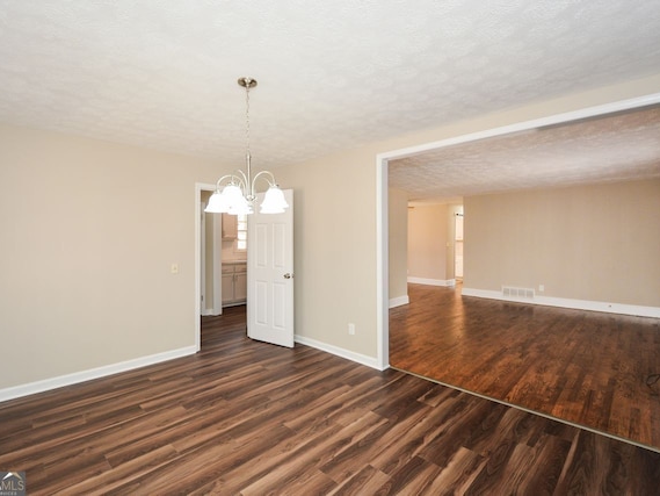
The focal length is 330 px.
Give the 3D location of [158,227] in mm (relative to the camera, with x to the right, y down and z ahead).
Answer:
(-2123, -257, 4019)

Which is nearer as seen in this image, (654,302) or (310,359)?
(310,359)

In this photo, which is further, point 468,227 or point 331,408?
point 468,227

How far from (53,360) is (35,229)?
4.39ft

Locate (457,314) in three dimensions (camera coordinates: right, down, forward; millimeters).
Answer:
(2503, 1302, 6538)

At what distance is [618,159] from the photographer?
4678 millimetres

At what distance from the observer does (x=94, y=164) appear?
11.6 feet

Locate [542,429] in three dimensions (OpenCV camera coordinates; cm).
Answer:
(166, 142, 261)

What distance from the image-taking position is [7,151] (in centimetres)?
304

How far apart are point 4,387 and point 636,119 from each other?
6439 millimetres

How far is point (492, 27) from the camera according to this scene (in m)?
1.76

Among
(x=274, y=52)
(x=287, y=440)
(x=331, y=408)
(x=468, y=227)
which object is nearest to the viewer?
(x=274, y=52)

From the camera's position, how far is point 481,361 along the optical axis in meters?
4.01

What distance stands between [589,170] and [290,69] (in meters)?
5.44

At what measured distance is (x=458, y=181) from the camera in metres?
6.27

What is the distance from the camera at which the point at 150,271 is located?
397 centimetres

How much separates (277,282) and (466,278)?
5.84m

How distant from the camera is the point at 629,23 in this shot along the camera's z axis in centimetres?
174

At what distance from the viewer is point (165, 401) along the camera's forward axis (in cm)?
304

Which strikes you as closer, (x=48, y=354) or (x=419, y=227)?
(x=48, y=354)

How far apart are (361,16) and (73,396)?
156 inches

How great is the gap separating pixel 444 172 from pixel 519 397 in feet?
11.5

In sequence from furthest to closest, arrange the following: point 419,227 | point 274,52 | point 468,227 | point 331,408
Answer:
point 419,227
point 468,227
point 331,408
point 274,52
